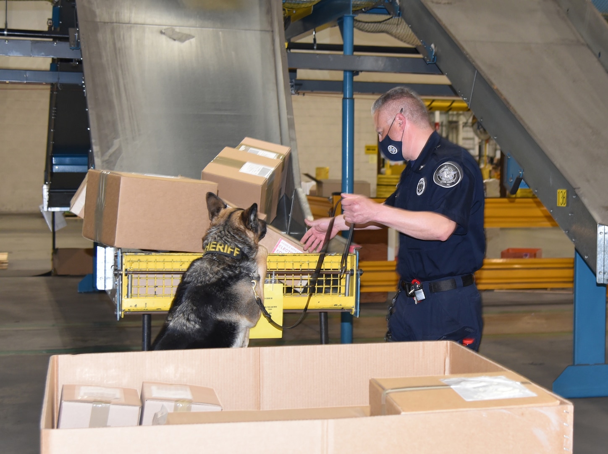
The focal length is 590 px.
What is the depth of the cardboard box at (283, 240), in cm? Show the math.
Edges: (266, 232), (303, 252)
Real size ≈ 23.7 cm
Apparent size = √((303 − 266)² + (252 − 232)²) = 42 px
Depth = focal length × real size / apparent size = 590 × 23.7 / 42 = 332.9 cm
